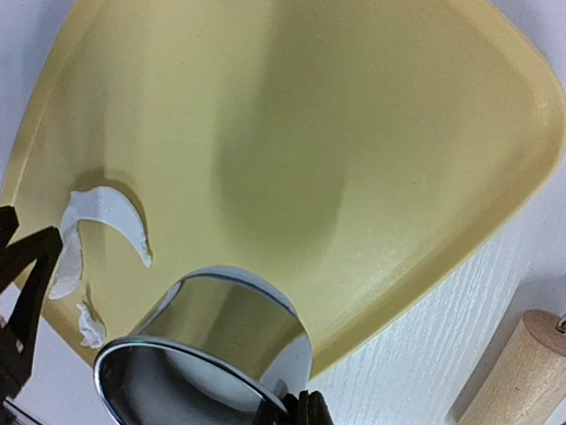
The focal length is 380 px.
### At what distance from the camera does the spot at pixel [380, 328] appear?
170 millimeters or so.

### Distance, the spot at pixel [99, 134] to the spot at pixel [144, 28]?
Approximately 61 millimeters.

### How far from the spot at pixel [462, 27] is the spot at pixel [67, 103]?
Just about 203 millimeters.

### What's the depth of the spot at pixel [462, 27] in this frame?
Roughly 126 millimeters.

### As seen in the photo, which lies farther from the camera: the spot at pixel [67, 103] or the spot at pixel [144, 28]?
The spot at pixel [67, 103], I'd say.

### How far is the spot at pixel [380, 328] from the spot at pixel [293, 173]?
84 millimeters

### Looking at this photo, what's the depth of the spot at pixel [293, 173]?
Roughly 163 millimeters.

